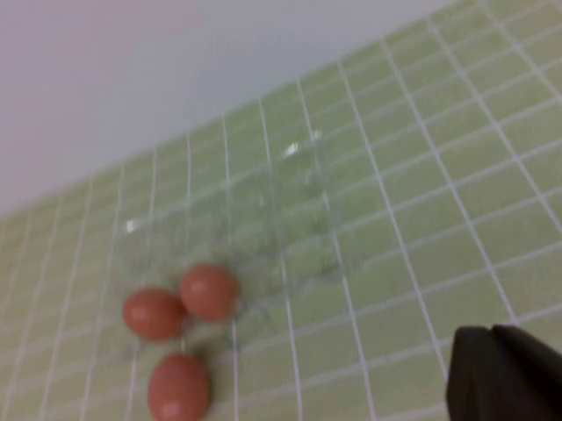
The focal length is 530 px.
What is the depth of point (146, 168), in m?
0.62
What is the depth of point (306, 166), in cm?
49.4
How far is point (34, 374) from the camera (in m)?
0.50
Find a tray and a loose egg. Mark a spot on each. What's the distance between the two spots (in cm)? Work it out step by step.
Tray: pixel (246, 215), depth ≈ 49.3 cm
Loose egg: pixel (180, 386), depth ≈ 36.8 cm
Offset across the image ≈ 12.5 cm
Depth offset = 49.3 − 36.8 = 12.5 cm
Distance = √(offset across the image² + depth offset²) = √(12.5² + 12.5²) = 17.7 cm
